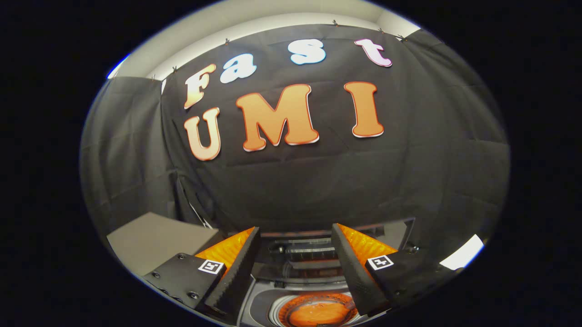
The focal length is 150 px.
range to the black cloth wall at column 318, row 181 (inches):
27.7
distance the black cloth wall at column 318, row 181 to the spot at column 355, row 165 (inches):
8.0
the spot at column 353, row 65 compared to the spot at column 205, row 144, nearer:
spot at column 353, row 65
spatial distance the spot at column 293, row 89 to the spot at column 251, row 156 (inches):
17.1
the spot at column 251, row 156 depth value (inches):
28.1
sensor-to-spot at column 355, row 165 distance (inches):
26.0
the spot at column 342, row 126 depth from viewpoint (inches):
24.8
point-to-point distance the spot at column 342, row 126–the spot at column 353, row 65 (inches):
16.4
